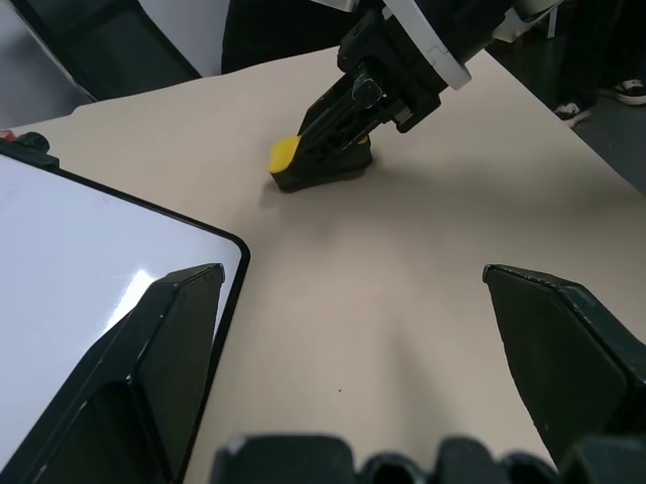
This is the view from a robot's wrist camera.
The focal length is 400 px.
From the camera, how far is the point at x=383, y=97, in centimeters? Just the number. 21.4
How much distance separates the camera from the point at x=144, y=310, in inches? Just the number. 2.7
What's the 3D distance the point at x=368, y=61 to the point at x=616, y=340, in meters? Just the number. 0.182
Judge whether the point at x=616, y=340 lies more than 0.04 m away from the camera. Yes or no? yes
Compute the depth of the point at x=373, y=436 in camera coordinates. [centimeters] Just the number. 14.5
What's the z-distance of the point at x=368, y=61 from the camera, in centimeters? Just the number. 20.6
